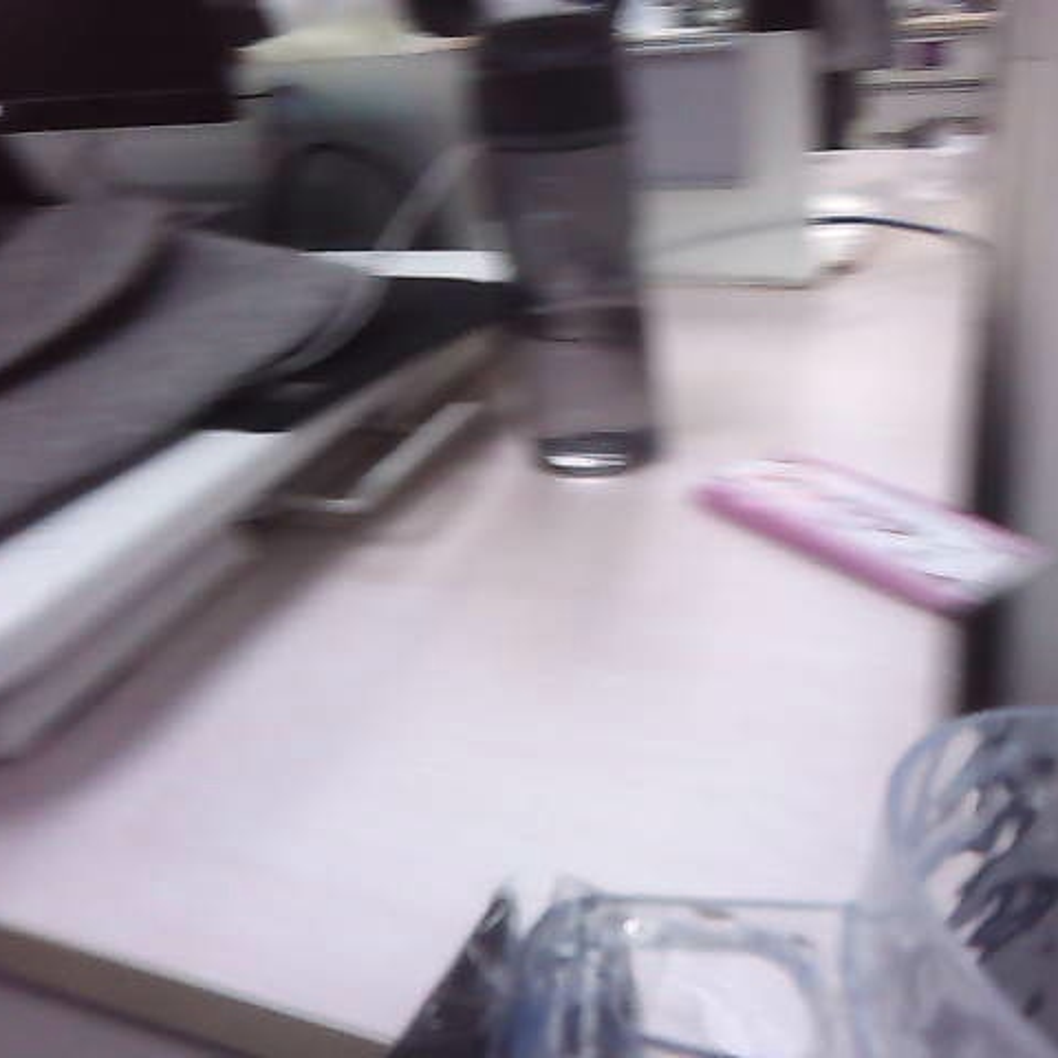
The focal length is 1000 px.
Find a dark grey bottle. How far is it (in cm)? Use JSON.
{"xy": [547, 71], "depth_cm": 38.7}
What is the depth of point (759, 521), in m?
0.438
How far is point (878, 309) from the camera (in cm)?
74.3
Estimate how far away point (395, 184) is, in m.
0.718
